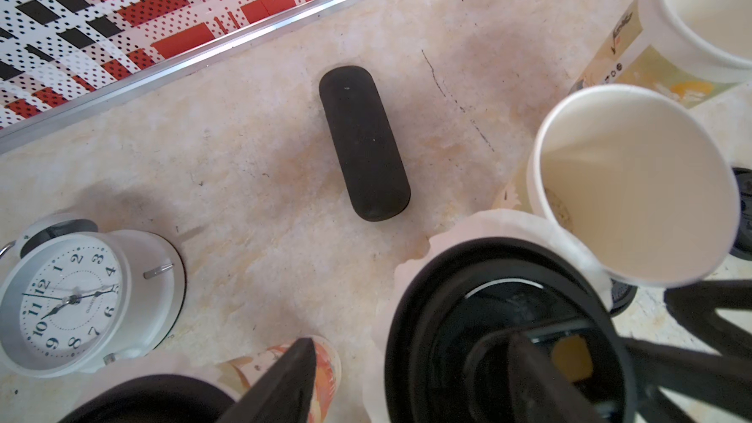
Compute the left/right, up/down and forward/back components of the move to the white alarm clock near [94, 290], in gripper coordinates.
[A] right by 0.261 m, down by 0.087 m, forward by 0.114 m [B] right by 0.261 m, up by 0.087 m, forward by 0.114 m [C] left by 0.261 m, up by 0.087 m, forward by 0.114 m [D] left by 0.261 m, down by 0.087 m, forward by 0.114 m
[D]

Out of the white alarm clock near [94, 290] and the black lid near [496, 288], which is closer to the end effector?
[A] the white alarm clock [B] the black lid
[B]

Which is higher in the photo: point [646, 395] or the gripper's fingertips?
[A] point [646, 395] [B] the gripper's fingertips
[B]

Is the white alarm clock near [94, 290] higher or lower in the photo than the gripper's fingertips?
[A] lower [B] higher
[B]

